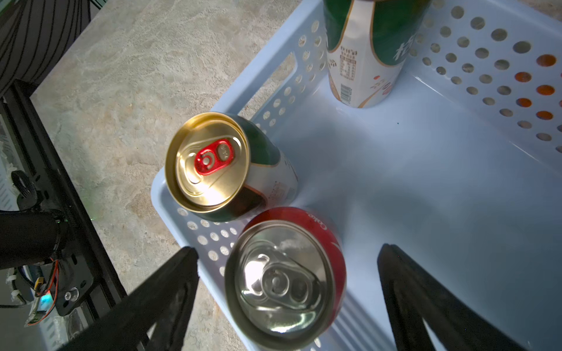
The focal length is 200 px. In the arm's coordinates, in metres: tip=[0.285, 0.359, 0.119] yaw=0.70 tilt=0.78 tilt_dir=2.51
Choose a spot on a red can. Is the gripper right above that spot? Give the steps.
Red can: pixel (285, 274)
Where the gripper would land: (285, 286)
Error right in the picture ~ 0.001 m
Error up in the picture ~ 0.004 m
Picture right, in the arm's axes = (cos(yaw), sin(yaw)) = (cos(0.70), sin(0.70)) = (0.765, 0.644)
Picture up, in the arm's axes = (-sin(yaw), cos(yaw)) = (-0.644, 0.765)
Move = error right * picture right + error up * picture up = 0.001 * (0.765, 0.644) + 0.004 * (-0.644, 0.765) = (-0.002, 0.004) m
Target = tip + move = (0.285, 0.359) + (-0.002, 0.004) = (0.283, 0.363) m
Length of the move = sqrt((-0.002)**2 + 0.004**2) = 0.004 m
Lined up (within 0.02 m)? 0.004 < 0.02, so yes
